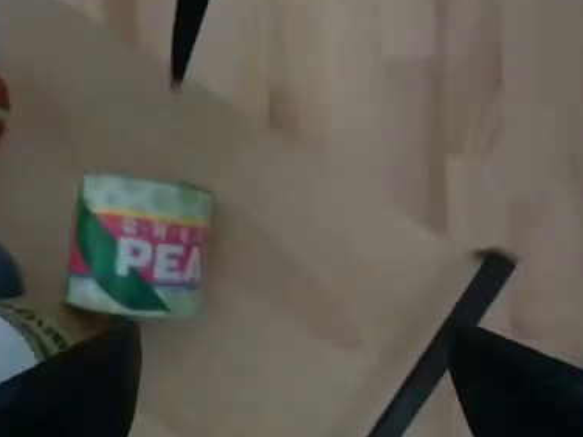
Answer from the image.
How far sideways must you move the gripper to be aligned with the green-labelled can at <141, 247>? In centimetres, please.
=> left by 5.9 cm
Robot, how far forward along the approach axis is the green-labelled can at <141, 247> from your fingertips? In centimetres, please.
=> 9.8 cm
